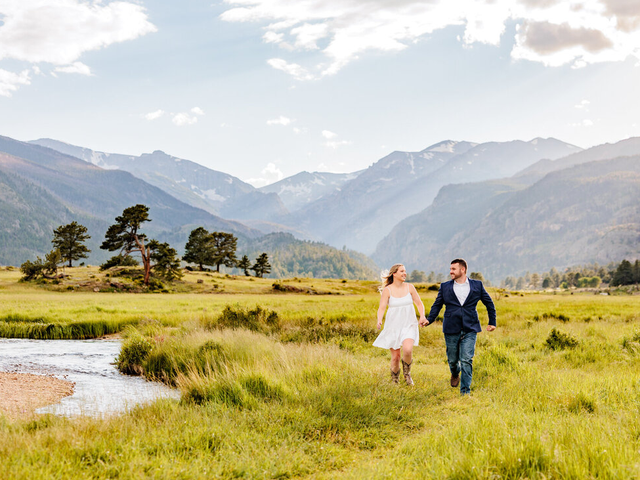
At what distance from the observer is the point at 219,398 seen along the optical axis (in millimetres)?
8754

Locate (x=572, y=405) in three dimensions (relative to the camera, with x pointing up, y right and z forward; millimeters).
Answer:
(-2855, 4351, 8113)

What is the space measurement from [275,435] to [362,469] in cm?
156

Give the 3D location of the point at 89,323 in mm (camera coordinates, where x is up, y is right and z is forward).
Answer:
(-4083, -11185, 23863)

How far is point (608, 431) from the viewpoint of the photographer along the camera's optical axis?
6.01 m

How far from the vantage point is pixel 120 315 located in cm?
2633

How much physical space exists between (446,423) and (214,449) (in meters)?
3.70

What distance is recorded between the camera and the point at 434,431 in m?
6.93

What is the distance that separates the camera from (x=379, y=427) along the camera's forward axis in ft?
24.5

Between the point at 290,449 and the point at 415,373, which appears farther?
the point at 415,373

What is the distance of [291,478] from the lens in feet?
18.2

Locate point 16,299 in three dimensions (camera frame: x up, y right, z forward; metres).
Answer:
(-4.38, -22.28, 36.25)

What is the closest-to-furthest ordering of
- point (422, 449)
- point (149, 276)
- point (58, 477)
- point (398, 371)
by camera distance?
1. point (58, 477)
2. point (422, 449)
3. point (398, 371)
4. point (149, 276)

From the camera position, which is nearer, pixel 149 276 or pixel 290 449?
pixel 290 449

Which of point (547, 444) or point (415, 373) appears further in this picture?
point (415, 373)

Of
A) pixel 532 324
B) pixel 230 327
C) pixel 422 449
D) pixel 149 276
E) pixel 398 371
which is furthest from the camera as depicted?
pixel 149 276

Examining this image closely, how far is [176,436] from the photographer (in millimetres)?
6288

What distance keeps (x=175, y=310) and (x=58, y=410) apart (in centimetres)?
2182

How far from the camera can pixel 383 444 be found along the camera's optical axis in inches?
269

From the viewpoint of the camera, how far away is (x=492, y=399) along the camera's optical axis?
9097 millimetres

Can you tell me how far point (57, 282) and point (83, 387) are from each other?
173 feet

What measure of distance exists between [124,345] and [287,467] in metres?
11.8

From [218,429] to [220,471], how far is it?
4.34 ft
